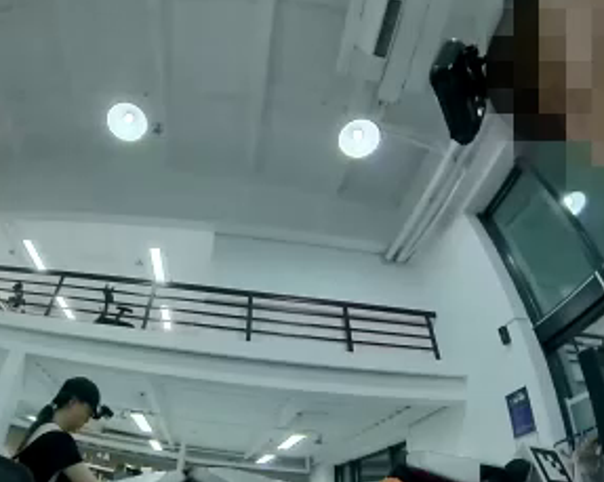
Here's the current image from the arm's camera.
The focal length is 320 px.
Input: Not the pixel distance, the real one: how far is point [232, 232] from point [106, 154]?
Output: 2662mm.
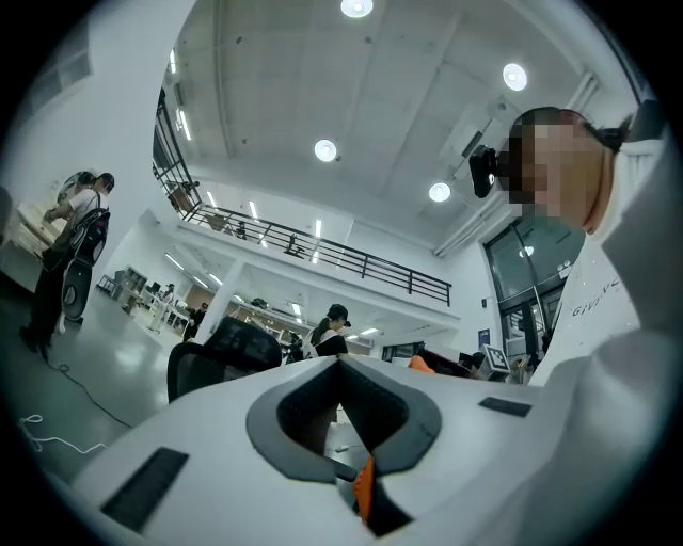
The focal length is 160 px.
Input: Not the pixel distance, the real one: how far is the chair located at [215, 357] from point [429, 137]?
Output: 5345mm.
